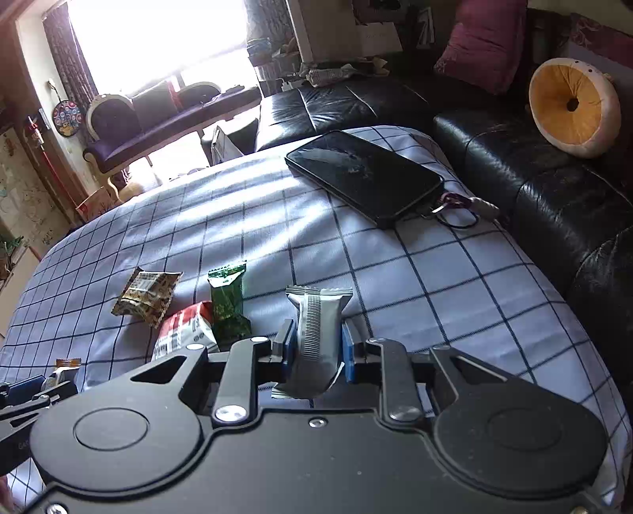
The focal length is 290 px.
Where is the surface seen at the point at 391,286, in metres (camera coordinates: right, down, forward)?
(0.046, 0.019, 0.186)

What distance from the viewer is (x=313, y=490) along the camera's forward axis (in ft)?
0.120

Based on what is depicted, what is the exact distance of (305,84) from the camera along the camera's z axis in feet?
5.543

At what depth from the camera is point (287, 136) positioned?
42.68 inches

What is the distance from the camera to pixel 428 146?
0.321m

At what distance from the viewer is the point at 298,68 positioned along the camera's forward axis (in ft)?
6.313

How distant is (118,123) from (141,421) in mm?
2972

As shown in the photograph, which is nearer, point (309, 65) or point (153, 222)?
point (153, 222)

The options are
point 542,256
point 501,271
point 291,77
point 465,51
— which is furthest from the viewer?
point 291,77

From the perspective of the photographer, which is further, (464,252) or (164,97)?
(164,97)

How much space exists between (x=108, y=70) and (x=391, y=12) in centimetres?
261.8

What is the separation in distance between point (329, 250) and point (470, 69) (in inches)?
61.38

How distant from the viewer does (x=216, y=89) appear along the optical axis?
7.325 feet

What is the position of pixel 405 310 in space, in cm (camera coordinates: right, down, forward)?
(5.3, 3.2, 17.3)

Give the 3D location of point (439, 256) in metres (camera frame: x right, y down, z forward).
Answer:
(0.083, -0.001, 0.193)

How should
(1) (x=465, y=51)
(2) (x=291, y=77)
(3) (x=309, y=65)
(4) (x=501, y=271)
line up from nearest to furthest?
(4) (x=501, y=271), (1) (x=465, y=51), (3) (x=309, y=65), (2) (x=291, y=77)

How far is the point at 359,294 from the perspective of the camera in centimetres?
18.8

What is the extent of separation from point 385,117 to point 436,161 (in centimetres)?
90.4

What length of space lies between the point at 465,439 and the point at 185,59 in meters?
3.096

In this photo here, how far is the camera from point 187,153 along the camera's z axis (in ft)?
8.248

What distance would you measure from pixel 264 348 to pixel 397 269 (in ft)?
0.400

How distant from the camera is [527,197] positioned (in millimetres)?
586

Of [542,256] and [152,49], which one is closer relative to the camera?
[542,256]
